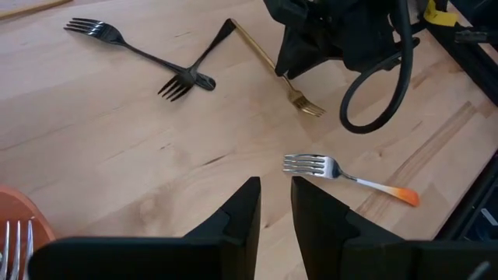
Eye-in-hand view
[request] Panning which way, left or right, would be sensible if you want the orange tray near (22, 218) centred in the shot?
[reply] left
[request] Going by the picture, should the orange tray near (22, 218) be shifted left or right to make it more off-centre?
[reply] left
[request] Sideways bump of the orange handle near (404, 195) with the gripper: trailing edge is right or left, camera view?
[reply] left
